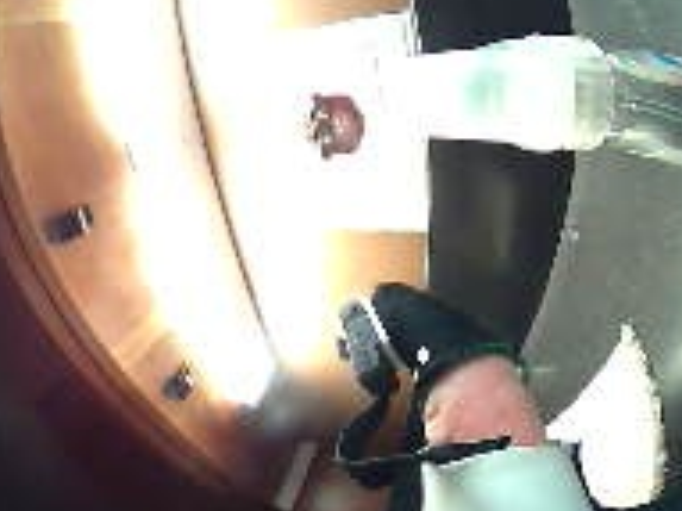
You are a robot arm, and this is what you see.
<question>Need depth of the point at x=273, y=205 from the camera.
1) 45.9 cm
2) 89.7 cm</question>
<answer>1)</answer>
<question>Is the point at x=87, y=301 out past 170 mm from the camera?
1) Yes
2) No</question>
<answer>1)</answer>
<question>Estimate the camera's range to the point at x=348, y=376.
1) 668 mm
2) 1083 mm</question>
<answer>1)</answer>
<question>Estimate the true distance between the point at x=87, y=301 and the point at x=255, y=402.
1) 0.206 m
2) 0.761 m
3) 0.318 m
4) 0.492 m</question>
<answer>4)</answer>
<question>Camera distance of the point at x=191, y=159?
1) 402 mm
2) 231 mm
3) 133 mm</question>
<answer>1)</answer>
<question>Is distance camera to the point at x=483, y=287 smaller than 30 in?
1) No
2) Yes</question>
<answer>2)</answer>
